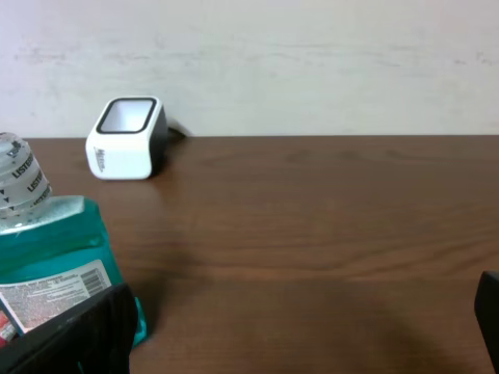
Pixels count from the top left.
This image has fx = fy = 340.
end effector approach offset of the teal mouthwash bottle at (41, 258): 8 centimeters
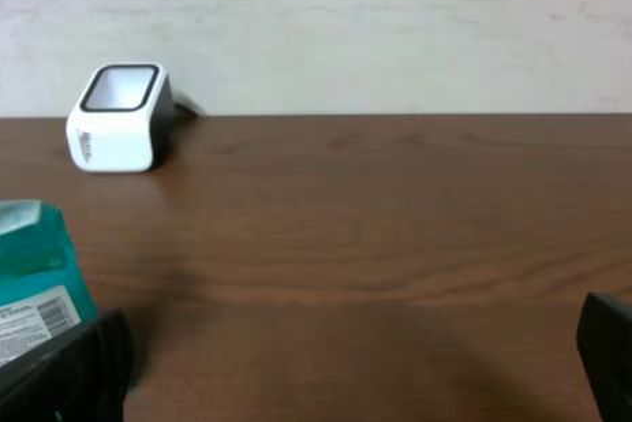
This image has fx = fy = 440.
end effector approach offset of the teal mouthwash bottle at (0, 295): 8 centimeters
